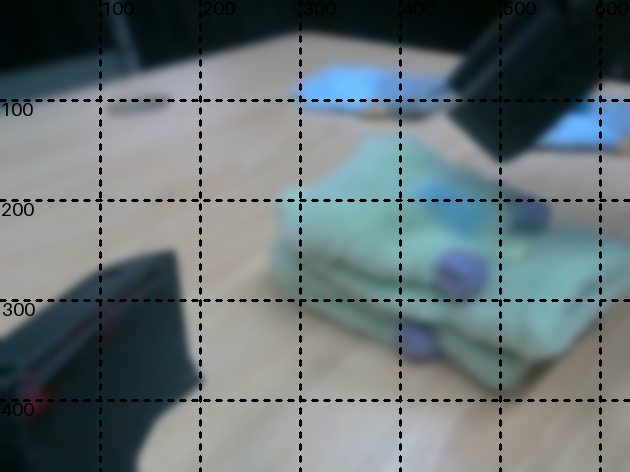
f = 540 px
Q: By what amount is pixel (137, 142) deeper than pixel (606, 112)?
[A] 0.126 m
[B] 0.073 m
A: B
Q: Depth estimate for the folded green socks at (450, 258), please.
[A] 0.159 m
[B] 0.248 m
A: A
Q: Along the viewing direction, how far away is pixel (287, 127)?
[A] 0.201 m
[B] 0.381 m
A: B
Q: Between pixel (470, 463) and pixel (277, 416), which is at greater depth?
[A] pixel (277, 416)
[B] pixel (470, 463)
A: A
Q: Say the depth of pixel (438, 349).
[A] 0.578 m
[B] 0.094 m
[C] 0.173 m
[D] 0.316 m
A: C
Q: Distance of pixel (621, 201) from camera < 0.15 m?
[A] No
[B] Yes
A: A
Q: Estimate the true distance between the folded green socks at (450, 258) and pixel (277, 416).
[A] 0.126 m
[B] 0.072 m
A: B
